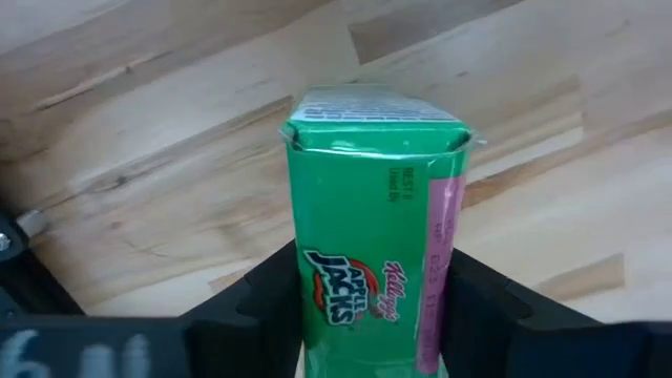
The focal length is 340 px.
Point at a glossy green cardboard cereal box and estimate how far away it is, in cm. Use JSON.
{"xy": [379, 146], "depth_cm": 6.5}
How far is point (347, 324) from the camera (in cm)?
7.9
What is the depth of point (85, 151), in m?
0.184
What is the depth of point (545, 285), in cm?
24.5
